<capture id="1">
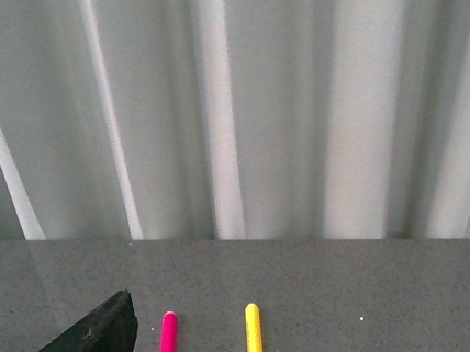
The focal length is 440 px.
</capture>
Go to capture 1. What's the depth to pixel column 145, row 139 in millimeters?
605 millimeters.

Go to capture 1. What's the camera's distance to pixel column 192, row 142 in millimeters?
640 millimeters.

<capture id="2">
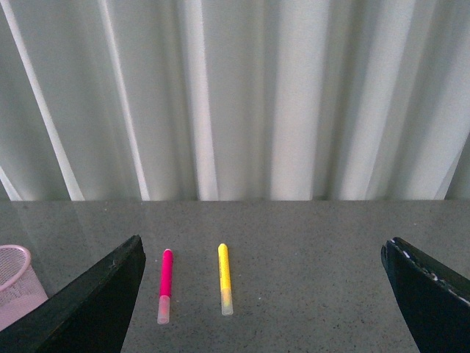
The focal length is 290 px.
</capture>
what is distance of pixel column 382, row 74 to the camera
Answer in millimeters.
495 millimeters.

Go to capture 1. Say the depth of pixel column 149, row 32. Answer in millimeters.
558 millimeters.

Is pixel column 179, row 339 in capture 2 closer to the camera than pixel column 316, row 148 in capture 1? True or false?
True.

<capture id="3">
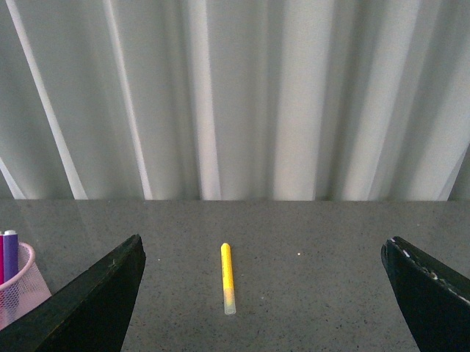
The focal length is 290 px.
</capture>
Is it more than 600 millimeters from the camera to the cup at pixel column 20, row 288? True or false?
False.

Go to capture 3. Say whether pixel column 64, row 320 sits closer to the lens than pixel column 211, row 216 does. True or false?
True.

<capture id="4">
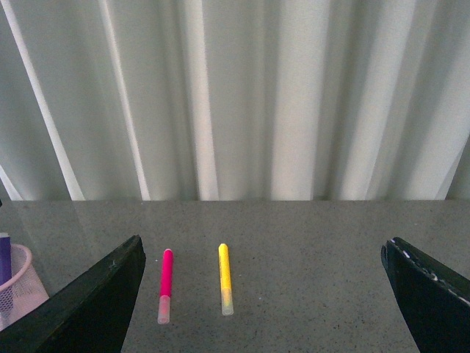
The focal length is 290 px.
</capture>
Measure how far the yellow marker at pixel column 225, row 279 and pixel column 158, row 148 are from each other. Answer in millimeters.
311 millimeters.

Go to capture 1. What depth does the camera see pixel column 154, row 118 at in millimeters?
601 millimeters.

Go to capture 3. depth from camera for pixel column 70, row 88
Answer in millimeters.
537 millimeters.

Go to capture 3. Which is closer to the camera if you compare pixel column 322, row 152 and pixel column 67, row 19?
Pixel column 67, row 19.

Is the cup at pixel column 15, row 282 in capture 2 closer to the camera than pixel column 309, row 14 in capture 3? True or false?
True.

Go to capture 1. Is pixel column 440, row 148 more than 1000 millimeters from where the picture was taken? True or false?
False.

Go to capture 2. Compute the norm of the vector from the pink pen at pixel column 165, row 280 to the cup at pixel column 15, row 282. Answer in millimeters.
185 millimeters.

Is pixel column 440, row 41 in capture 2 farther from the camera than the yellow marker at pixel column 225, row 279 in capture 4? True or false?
True.

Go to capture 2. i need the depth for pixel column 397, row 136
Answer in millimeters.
605 millimeters.

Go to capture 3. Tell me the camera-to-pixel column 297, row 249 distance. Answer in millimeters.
506 millimeters.

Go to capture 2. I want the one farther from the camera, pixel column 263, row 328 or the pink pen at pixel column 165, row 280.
The pink pen at pixel column 165, row 280.

